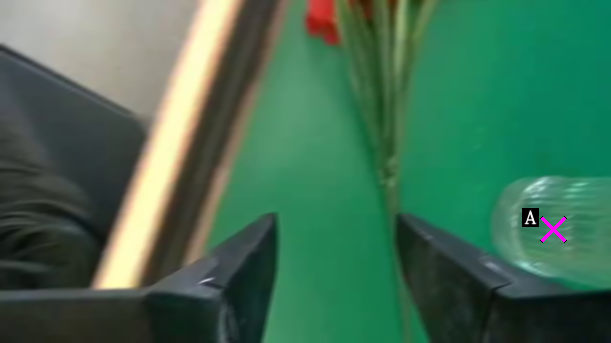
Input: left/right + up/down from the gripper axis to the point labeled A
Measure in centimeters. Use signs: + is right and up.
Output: 15.0, -4.7
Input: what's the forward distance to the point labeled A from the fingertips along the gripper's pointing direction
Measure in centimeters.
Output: 8.0
